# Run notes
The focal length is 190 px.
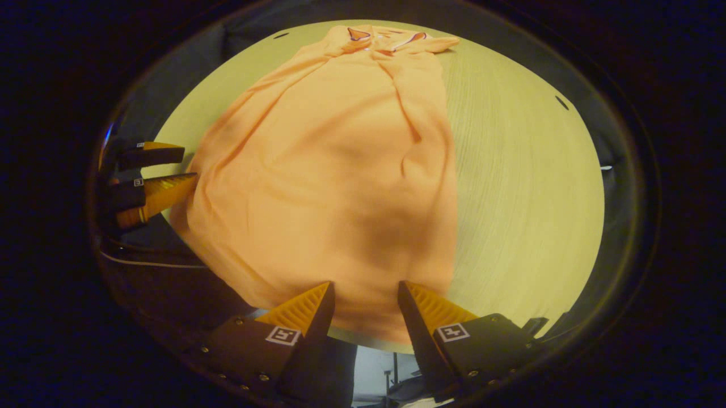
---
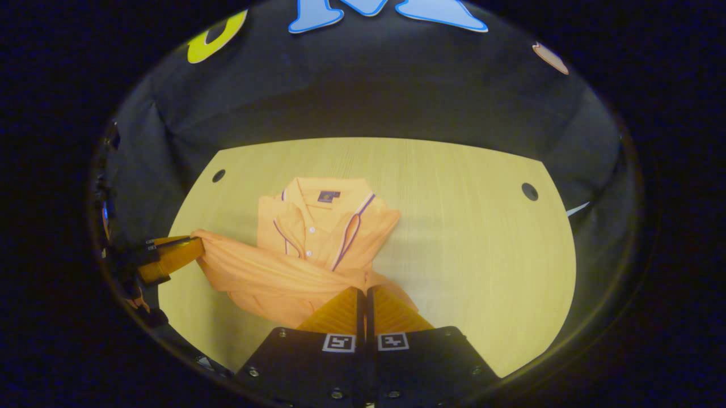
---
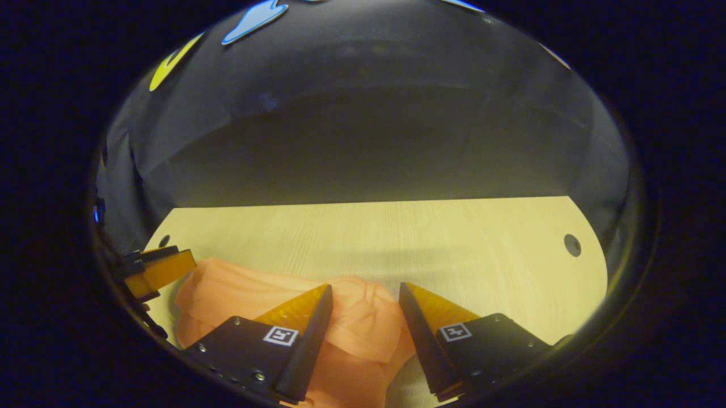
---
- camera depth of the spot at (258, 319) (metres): 0.075
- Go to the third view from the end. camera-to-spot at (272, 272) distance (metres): 0.136
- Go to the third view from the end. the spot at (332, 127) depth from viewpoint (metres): 0.146
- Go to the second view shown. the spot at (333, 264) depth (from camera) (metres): 0.262
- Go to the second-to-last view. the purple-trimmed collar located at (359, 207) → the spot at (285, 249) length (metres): 0.164
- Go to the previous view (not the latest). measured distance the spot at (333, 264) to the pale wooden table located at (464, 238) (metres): 0.225
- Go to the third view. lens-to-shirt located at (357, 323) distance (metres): 0.136
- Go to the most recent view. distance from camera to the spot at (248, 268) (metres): 0.223
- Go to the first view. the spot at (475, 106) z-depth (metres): 0.142
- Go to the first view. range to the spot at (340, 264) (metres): 0.136
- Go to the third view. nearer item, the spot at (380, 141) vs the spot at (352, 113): spot at (352, 113)
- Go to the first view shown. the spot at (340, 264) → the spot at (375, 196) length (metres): 0.066
